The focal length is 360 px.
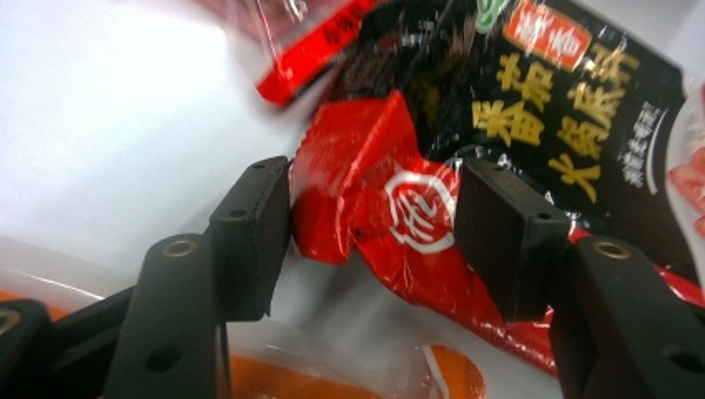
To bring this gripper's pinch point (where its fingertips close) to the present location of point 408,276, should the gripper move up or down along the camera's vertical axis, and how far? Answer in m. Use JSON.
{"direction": "down", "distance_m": 0.024}

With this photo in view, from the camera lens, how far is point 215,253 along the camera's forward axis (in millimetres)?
71

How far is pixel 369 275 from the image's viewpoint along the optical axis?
0.114 metres

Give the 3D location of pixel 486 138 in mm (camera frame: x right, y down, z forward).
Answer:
(43, -20, 116)

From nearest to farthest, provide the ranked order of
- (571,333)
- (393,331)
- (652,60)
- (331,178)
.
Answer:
(571,333) < (331,178) < (393,331) < (652,60)

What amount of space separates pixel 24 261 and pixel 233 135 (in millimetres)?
66

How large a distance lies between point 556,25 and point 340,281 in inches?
5.01

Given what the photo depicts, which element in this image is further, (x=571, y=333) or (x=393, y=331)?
(x=393, y=331)

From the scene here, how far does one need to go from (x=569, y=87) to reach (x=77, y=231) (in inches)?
6.58

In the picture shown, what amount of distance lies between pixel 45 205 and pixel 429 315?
117 mm

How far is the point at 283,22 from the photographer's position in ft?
0.420

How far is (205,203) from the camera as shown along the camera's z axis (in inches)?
4.37

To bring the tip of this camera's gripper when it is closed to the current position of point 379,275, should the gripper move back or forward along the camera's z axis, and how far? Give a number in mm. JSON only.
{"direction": "back", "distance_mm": 19}

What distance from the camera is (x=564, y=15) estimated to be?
0.460 feet

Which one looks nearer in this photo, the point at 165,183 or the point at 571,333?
the point at 571,333

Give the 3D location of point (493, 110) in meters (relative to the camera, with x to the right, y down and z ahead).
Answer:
(0.048, -0.030, 0.123)

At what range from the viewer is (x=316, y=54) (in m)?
0.124

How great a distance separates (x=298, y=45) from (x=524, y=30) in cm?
8.7

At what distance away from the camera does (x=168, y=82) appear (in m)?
0.123

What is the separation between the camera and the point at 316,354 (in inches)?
4.02

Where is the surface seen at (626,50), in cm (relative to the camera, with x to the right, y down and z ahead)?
(10.6, -5.8, 13.9)

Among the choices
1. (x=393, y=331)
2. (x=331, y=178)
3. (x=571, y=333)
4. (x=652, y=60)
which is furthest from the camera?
(x=652, y=60)

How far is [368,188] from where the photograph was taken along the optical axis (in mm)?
87

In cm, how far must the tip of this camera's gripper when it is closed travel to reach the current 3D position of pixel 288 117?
4.2

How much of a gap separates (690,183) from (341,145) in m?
0.117

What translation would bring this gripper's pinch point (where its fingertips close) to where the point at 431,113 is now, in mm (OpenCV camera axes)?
(19, -21, 1)
